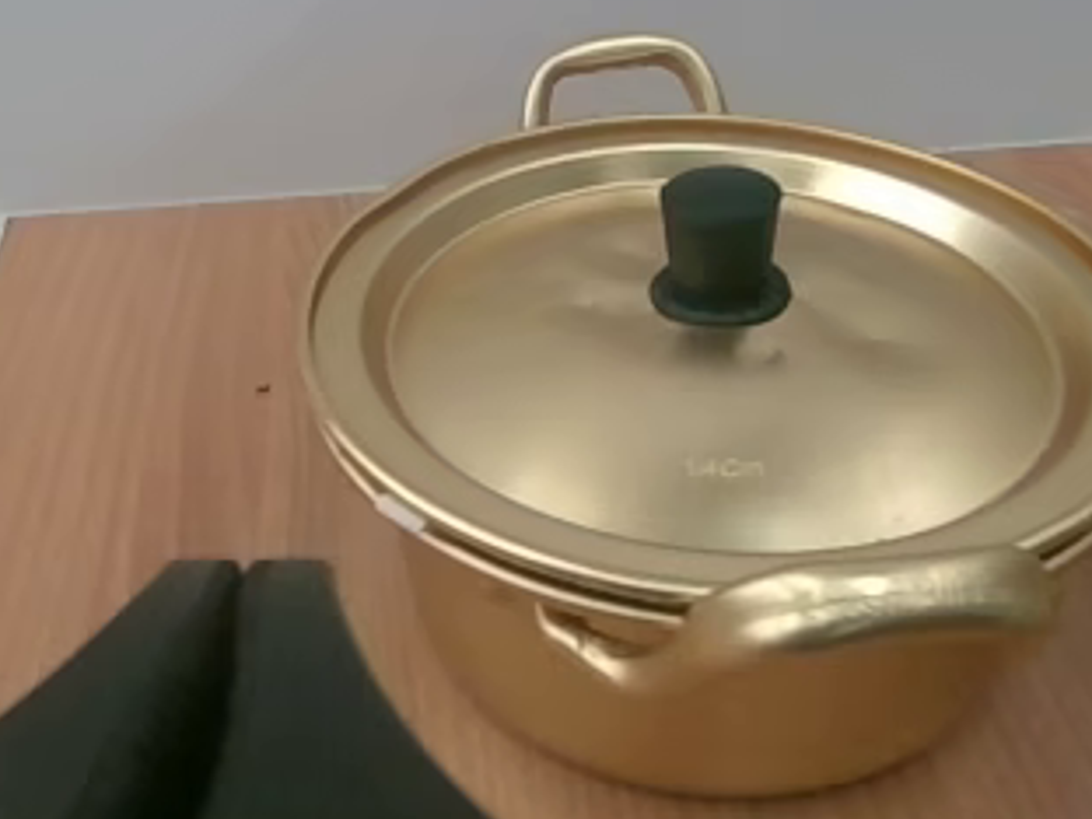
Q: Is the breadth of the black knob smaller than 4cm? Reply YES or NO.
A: YES
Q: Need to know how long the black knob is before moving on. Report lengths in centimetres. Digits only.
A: 3.2
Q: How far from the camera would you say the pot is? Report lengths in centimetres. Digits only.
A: 23.2
